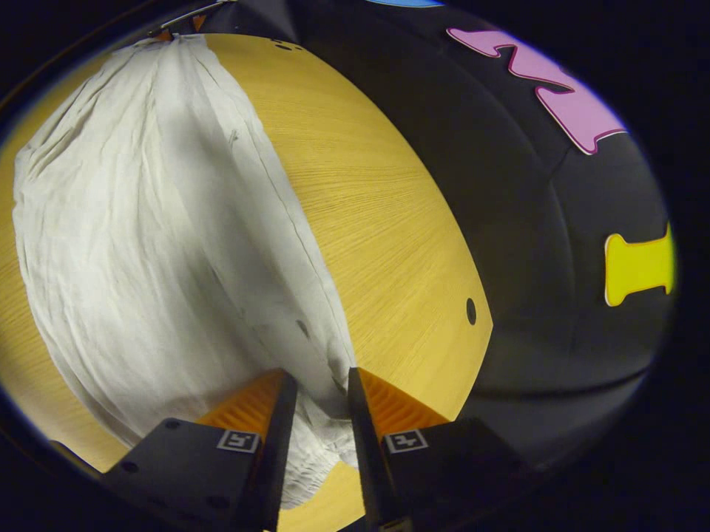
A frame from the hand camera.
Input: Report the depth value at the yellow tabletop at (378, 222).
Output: 25.4 centimetres.
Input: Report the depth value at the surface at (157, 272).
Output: 9.3 centimetres.
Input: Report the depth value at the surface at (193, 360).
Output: 9.2 centimetres.
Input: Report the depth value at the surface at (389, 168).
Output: 32.9 centimetres.
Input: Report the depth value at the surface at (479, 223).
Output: 43.6 centimetres.
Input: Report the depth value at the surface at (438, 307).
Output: 28.8 centimetres.
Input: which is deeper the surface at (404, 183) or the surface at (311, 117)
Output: The surface at (404, 183).
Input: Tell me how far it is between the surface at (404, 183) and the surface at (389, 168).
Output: 3.5 centimetres.
